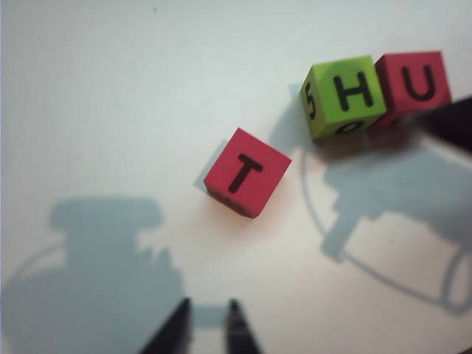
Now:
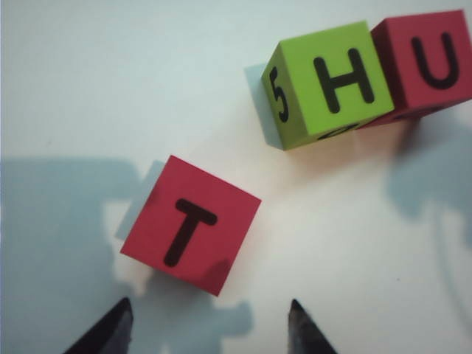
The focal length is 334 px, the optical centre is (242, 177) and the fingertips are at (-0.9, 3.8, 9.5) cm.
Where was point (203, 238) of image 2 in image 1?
[253, 179]
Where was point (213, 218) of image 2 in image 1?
[260, 167]
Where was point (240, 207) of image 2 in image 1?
[278, 163]
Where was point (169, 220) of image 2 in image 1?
[234, 166]
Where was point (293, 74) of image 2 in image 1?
[320, 85]
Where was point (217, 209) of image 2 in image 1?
[264, 162]
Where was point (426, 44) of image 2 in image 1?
[412, 71]
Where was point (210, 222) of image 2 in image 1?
[258, 170]
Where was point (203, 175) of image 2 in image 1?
[256, 141]
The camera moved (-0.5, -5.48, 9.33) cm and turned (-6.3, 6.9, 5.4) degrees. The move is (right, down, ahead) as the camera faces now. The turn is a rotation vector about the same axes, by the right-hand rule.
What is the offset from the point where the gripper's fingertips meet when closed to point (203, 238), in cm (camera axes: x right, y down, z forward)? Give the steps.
In image 1: (253, 179)
Lens distortion: small
Corrected for the turn = (253, 179) rotated by (6.3, -6.9, -5.4) degrees = (211, 143)
Disparity in y = 143 - 238 = -95 px
Pixels from centre = 143 - 177 = -34 px
Depth = (focal length * move down - pixels from centre * move ahead) / disparity = (334 * (-5.48) - (-34) * 9.33) / (-95) = (-1830.32 - (-317.22)) / (-95) = -1513.1 / (-95) = 15.9 cm
Right of the camera = (x - centre x) * depth / focal length = (203 - 242) * 15.9 / 334 = -1.9 cm
Down from the camera = (y - centre y) * depth / focal length = (238 - 177) * 15.9 / 334 = 2.9 cm
Offset = (right, down, depth) - fingertips = (-1.9, 2.9, 15.9) - (-0.9, 3.8, 9.5) = (-1.0, -0.9, 6.4) cm
Between the fingers? no
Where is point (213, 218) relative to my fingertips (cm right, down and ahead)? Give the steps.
In image 1: (260, 167)
Lens distortion: small
Corrected for the turn = (260, 167) rotated by (6.3, -6.9, -5.4) degrees = (217, 130)
Disparity in y = 130 - 218 = -88 px
Pixels from centre = 130 - 177 = -47 px
Depth = (focal length * move down - pixels from centre * move ahead) / disparity = (334 * (-5.48) - (-47) * 9.33) / (-88) = (-1830.32 - (-438.51)) / (-88) = -1391.81 / (-88) = 15.8 cm
Right of the camera = (x - centre x) * depth / focal length = (213 - 242) * 15.8 / 334 = -1.4 cm
Down from the camera = (y - centre y) * depth / focal length = (218 - 177) * 15.8 / 334 = 1.9 cm
Offset = (right, down, depth) - fingertips = (-1.4, 1.9, 15.8) - (-0.9, 3.8, 9.5) = (-0.5, -1.9, 6.3) cm
Between the fingers? no
